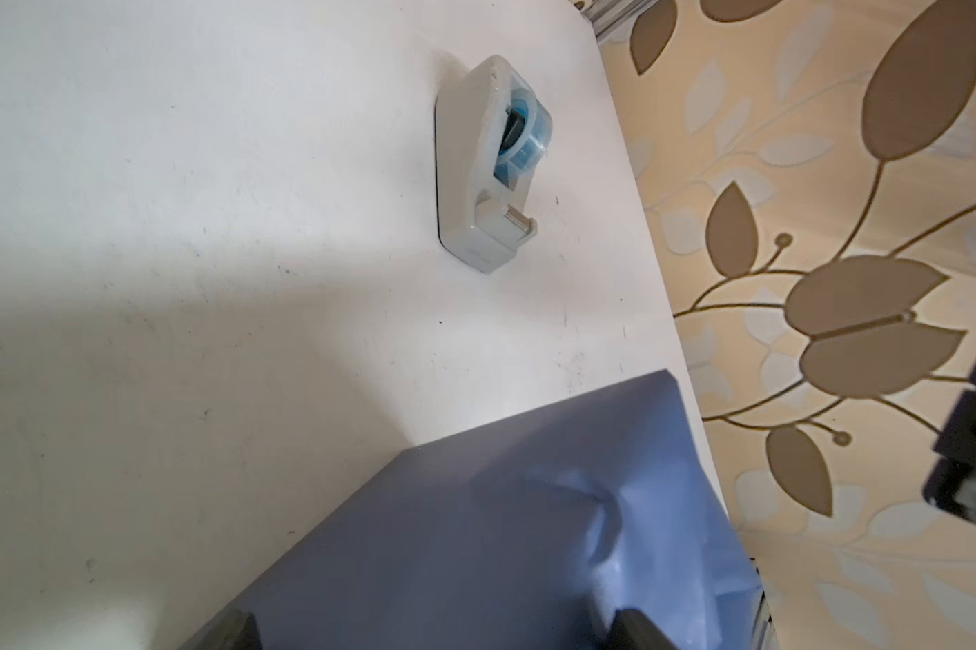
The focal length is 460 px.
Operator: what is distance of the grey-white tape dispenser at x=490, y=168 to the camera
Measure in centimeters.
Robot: 27.9
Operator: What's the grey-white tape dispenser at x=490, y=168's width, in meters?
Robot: 0.064
